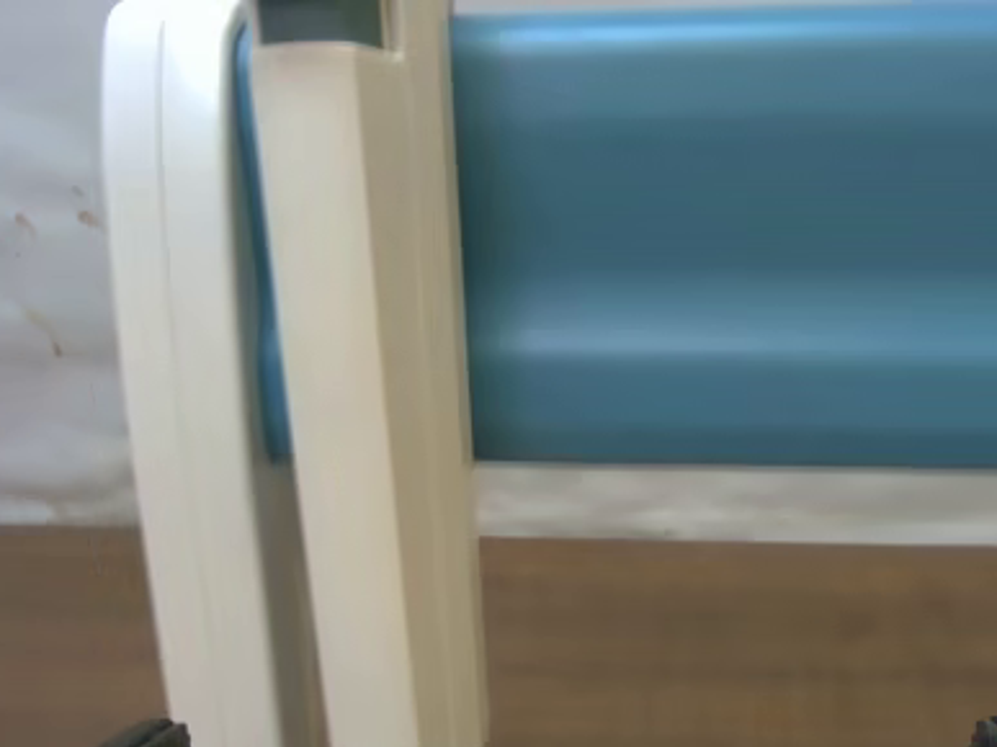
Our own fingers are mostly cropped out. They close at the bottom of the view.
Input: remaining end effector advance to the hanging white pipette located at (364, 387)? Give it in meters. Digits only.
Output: 0.039
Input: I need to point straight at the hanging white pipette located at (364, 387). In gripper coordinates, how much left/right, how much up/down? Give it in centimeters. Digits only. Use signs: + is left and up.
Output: [3.2, 2.7]
